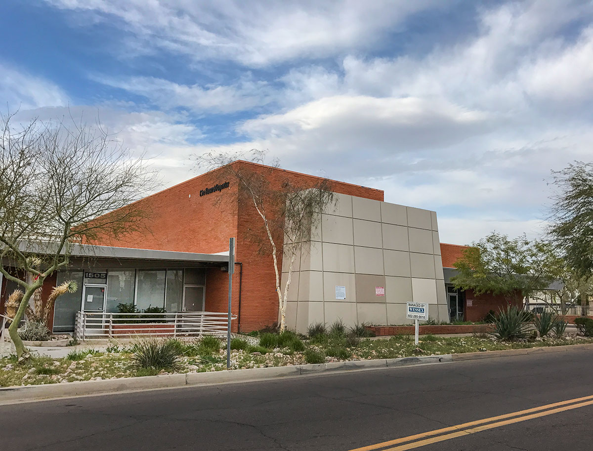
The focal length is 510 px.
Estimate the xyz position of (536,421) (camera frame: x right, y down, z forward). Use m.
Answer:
(3.51, 2.87, 7.50)

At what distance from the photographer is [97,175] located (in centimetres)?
1423

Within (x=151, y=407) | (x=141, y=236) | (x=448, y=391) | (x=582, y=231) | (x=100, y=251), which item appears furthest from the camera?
(x=141, y=236)

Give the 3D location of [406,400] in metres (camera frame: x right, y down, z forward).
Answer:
(1.96, 3.11, 9.08)

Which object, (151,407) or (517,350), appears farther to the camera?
(517,350)

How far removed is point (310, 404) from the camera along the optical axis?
8773mm

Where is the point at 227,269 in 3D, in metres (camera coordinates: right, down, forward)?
(-3.26, 2.07, 24.06)

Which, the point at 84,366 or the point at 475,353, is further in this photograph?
the point at 475,353

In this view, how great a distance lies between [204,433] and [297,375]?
5.91 m

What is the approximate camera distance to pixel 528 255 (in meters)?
32.4

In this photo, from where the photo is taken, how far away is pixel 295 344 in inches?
604

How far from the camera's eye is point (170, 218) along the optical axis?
30766 millimetres

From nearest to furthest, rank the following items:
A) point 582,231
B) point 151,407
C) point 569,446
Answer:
point 569,446
point 151,407
point 582,231

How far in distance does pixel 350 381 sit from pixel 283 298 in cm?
1202

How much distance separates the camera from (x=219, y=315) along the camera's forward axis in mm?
24625

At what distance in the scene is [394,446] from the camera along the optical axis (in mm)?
6203

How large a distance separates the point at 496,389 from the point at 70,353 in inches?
413

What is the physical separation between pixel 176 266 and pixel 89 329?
610 centimetres

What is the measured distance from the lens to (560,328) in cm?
2181

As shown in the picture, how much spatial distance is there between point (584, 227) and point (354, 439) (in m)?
23.5

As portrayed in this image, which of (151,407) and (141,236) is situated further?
(141,236)

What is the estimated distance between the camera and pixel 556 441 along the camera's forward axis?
650 cm

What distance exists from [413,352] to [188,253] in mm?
11322
